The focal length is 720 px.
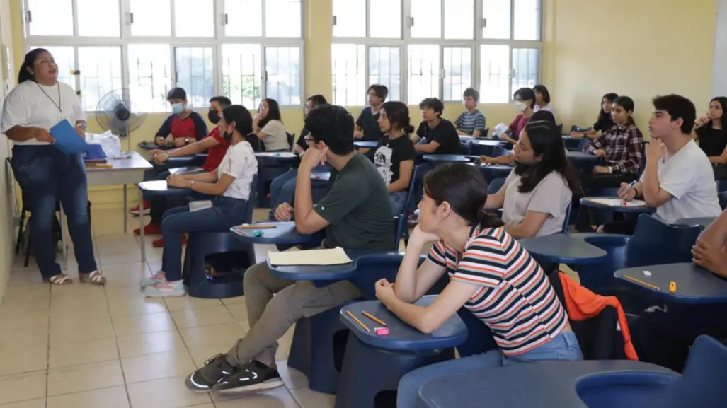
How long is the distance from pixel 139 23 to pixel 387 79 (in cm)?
305

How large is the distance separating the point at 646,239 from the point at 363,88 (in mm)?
6543

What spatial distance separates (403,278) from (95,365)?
176cm

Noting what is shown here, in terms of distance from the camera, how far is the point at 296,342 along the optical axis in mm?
3059

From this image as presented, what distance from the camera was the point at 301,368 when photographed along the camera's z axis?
120 inches

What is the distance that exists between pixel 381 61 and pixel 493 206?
589 cm

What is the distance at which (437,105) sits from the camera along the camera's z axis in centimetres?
652

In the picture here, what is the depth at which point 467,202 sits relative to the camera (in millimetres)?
1955

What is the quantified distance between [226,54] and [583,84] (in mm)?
4423

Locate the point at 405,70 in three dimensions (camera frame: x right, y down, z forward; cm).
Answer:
(53, -169, 915)

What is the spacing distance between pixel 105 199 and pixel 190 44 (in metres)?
1.95

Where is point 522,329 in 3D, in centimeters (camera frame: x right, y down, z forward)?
(42, 33, 190)

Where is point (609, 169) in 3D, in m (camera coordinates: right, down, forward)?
(2.04, -0.29, 6.00)

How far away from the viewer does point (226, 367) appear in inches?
112

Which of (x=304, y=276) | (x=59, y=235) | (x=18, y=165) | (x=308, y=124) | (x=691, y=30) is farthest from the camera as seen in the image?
(x=691, y=30)

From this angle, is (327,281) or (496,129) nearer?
(327,281)

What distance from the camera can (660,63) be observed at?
7875 millimetres

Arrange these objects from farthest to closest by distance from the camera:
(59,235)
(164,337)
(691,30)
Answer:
(691,30) → (59,235) → (164,337)

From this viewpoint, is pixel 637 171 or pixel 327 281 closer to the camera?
pixel 327 281

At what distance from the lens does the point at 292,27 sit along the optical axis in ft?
27.8

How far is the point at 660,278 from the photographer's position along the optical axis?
2266 millimetres

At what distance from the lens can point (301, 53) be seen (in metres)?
8.55

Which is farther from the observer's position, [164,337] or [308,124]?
[164,337]
